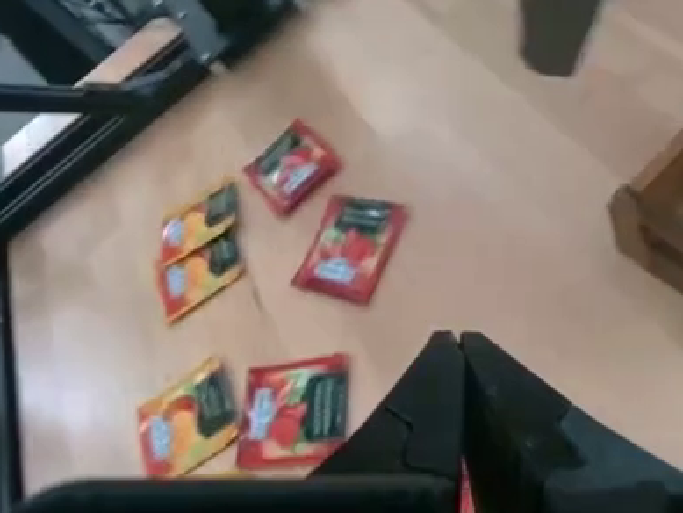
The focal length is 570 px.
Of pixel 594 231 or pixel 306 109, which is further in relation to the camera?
pixel 306 109

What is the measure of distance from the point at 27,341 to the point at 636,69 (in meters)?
0.55

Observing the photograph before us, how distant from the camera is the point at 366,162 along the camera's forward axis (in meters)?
0.44

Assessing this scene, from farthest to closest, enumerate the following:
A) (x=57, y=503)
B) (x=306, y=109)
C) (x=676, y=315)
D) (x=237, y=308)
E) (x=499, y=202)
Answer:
1. (x=306, y=109)
2. (x=237, y=308)
3. (x=499, y=202)
4. (x=676, y=315)
5. (x=57, y=503)

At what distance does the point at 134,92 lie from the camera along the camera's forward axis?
1.990ft

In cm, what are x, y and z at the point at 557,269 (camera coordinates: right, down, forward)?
(12.5, 0.7, 31.7)

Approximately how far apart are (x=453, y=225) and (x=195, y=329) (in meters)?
0.21

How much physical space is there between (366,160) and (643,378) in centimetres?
25.4

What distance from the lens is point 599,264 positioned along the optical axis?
305mm

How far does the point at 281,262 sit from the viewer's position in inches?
17.01

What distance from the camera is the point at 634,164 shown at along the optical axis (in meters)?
0.32

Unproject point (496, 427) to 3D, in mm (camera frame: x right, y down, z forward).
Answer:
(21, 24, 76)

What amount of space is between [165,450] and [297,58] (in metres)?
0.36

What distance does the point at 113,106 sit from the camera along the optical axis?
606mm

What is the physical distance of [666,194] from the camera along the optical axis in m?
0.27

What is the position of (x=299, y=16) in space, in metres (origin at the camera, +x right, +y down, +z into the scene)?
(-0.040, -0.241, 0.586)

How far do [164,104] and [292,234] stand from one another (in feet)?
0.89

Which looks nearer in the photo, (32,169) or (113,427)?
(113,427)

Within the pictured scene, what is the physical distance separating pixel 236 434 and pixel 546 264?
0.734 ft

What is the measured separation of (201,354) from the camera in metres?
0.43

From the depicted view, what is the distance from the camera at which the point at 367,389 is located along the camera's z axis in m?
0.34

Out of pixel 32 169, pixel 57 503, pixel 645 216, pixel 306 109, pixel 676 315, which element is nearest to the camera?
pixel 57 503

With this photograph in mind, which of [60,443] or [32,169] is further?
[32,169]
